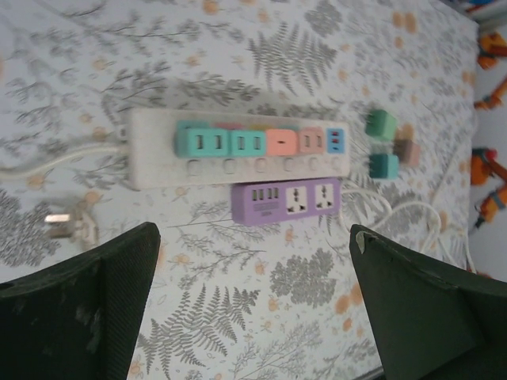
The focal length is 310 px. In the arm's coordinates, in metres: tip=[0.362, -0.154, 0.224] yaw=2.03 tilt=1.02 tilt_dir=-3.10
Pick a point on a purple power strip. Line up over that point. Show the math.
Purple power strip: at (285, 200)
Going straight down, the gripper lands at: (145, 211)
Gap right in the image ≈ 0.163 m
Gap up in the image ≈ 0.011 m
Image right, in the arm's axes = (cos(yaw), sin(yaw)) = (cos(2.03), sin(2.03)) = (-0.443, 0.896)
Image up, in the arm's axes = (-sin(yaw), cos(yaw)) = (-0.896, -0.443)
Move = gap right × image right + gap up × image up = 0.163 × (-0.443, 0.896) + 0.011 × (-0.896, -0.443) = (-0.082, 0.141) m
New position = tip + move = (0.362, -0.154) + (-0.082, 0.141) = (0.280, -0.013) m
Distance to move = √((-0.082)² + 0.141²) = 0.163 m
Lined up before moving (within 0.02 m)? 0.163 ≥ 0.02, so no
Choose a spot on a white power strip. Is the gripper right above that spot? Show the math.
White power strip: at (150, 162)
Going straight down, the gripper lands at: (145, 211)
Gap right in the image ≈ -0.004 m
Gap up in the image ≈ 0.049 m
Image right, in the arm's axes = (cos(yaw), sin(yaw)) = (cos(2.03), sin(2.03)) = (-0.443, 0.896)
Image up, in the arm's axes = (-sin(yaw), cos(yaw)) = (-0.896, -0.443)
Move = gap right × image right + gap up × image up = -0.004 × (-0.443, 0.896) + 0.049 × (-0.896, -0.443) = (-0.042, -0.025) m
New position = tip + move = (0.362, -0.154) + (-0.042, -0.025) = (0.320, -0.179) m
Distance to move = √((-0.042)² + (-0.025)²) = 0.049 m
Lined up (within 0.02 m)? 0.049 ≥ 0.02, so no
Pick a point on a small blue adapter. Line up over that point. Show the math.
Small blue adapter: at (335, 140)
Going straight down, the gripper lands at: (145, 211)
Gap right in the image ≈ 0.247 m
Gap up in the image ≈ 0.094 m
Image right, in the arm's axes = (cos(yaw), sin(yaw)) = (cos(2.03), sin(2.03)) = (-0.443, 0.896)
Image up, in the arm's axes = (-sin(yaw), cos(yaw)) = (-0.896, -0.443)
Move = gap right × image right + gap up × image up = 0.247 × (-0.443, 0.896) + 0.094 × (-0.896, -0.443) = (-0.194, 0.180) m
New position = tip + move = (0.362, -0.154) + (-0.194, 0.180) = (0.168, 0.026) m
Distance to move = √((-0.194)² + 0.180²) = 0.265 m
Lined up before moving (within 0.02 m)? 0.265 ≥ 0.02, so no
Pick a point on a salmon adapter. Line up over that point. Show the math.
Salmon adapter: at (281, 142)
Going straight down, the gripper lands at: (145, 211)
Gap right in the image ≈ 0.122 m
Gap up in the image ≈ 0.073 m
Image right, in the arm's axes = (cos(yaw), sin(yaw)) = (cos(2.03), sin(2.03)) = (-0.443, 0.896)
Image up, in the arm's axes = (-sin(yaw), cos(yaw)) = (-0.896, -0.443)
Move = gap right × image right + gap up × image up = 0.122 × (-0.443, 0.896) + 0.073 × (-0.896, -0.443) = (-0.119, 0.077) m
New position = tip + move = (0.362, -0.154) + (-0.119, 0.077) = (0.243, -0.077) m
Distance to move = √((-0.119)² + 0.077²) = 0.142 m
Lined up before moving (within 0.02 m)? 0.142 ≥ 0.02, so no
